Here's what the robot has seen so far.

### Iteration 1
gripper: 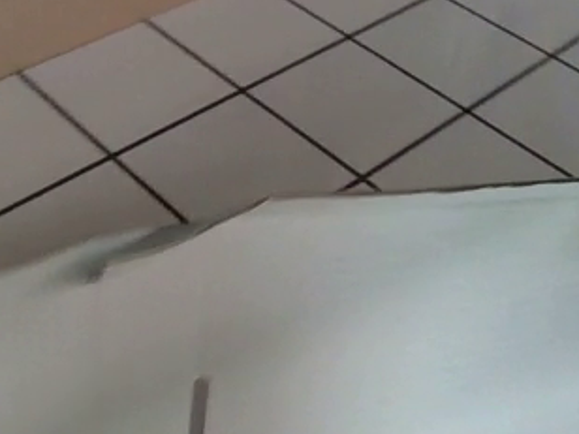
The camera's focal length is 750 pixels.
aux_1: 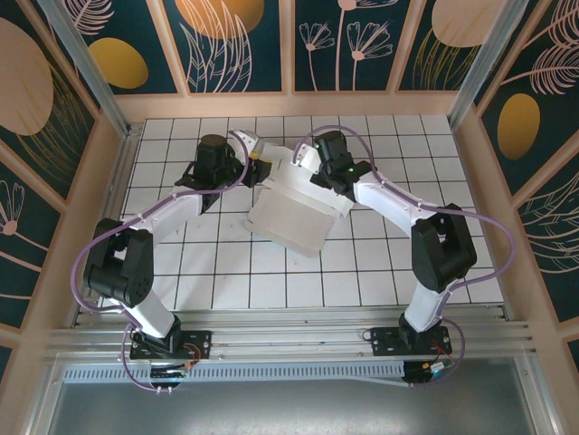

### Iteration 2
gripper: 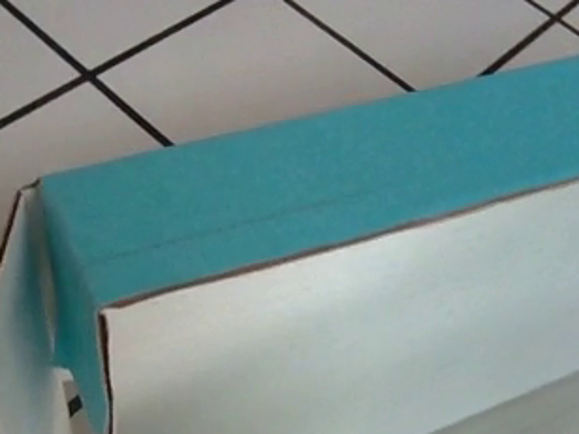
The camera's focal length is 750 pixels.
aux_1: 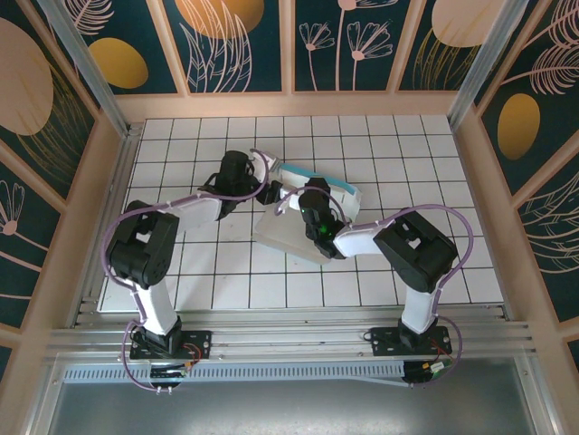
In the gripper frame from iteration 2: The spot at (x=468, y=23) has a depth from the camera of 13.9 inches.
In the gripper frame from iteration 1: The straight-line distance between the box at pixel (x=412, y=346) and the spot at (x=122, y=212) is 8.4 inches.
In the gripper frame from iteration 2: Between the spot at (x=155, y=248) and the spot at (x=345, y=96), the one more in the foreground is the spot at (x=155, y=248).
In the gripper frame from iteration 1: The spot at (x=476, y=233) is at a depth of 7.8 inches.
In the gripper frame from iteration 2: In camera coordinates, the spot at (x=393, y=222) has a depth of 4.2 inches.
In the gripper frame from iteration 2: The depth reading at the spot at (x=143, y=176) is 4.2 inches.
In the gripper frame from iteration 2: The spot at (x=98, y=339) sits 3.9 inches from the camera.
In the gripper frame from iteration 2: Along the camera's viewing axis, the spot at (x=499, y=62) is 13.5 inches out.
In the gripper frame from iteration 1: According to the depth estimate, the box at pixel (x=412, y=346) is 8.6 inches from the camera.
